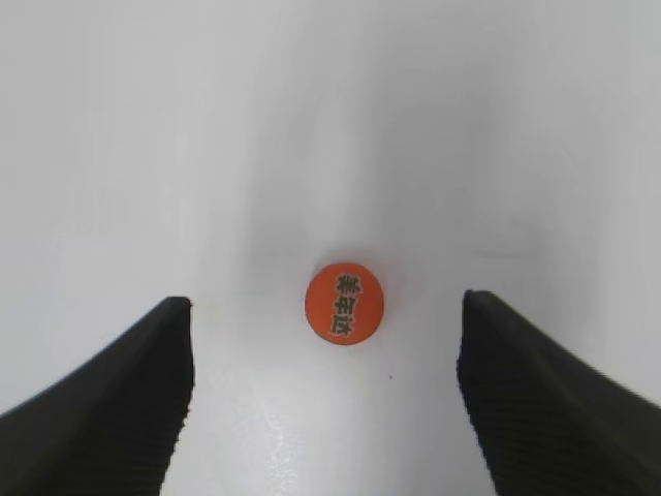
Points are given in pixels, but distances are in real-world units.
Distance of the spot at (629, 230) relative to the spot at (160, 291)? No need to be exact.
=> The distance from the spot at (160, 291) to the spot at (629, 230) is 0.17m.
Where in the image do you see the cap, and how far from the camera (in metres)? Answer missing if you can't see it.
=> (346, 302), 0.17m
